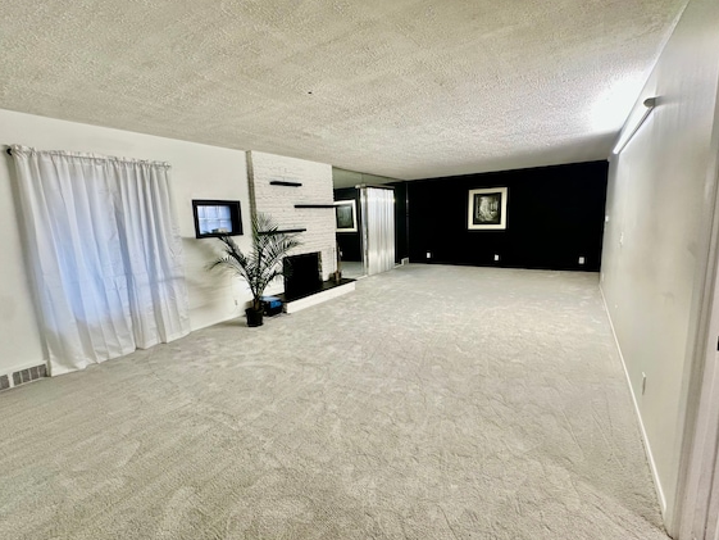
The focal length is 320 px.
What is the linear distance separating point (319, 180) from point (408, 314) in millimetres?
2934

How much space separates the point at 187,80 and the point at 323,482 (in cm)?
259

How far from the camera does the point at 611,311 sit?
3.77 m

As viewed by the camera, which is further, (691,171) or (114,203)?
(114,203)

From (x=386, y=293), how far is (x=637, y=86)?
13.1 ft

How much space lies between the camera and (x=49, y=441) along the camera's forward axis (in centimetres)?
200

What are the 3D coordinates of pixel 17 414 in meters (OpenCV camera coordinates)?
(-2.48, 1.05, 2.29)

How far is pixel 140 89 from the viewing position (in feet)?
7.33

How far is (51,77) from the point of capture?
6.57 feet

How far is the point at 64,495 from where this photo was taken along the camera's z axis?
5.22 ft

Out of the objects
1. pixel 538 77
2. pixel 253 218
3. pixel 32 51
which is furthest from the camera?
pixel 253 218

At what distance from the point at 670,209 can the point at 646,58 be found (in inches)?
47.3

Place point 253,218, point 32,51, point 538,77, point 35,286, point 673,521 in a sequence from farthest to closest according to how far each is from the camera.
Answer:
point 253,218
point 35,286
point 538,77
point 32,51
point 673,521

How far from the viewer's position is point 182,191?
3816 mm

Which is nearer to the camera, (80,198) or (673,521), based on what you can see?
(673,521)

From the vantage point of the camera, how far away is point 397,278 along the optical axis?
22.4 feet

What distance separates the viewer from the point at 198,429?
6.84 feet

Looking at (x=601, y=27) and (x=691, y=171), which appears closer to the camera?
(x=691, y=171)

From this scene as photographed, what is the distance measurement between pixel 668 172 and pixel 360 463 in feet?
7.33

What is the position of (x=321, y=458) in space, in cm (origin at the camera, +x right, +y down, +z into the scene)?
(-22, 105, 179)

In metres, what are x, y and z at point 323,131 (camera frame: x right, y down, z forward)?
(-0.40, -1.52, 3.53)

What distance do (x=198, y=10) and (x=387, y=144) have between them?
3.02m

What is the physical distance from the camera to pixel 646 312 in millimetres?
1997
